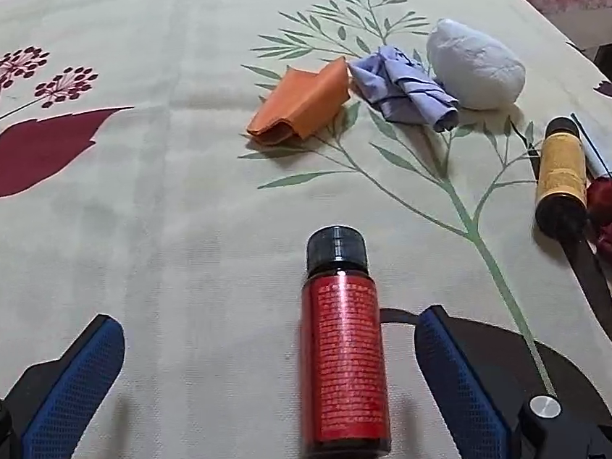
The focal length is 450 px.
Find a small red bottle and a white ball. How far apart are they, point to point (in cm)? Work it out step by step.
Small red bottle: at (343, 370), depth ≈ 10.9 cm
White ball: at (476, 69), depth ≈ 19.9 cm
Offset across the image ≈ 14.0 cm
Depth offset = 19.9 - 10.9 = 9.0 cm
Total distance = √(offset across the image² + depth offset²) = √(14.0² + 9.0²) = 16.6 cm
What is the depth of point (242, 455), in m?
0.111
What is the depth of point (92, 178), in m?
0.184
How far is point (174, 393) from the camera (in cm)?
12.4
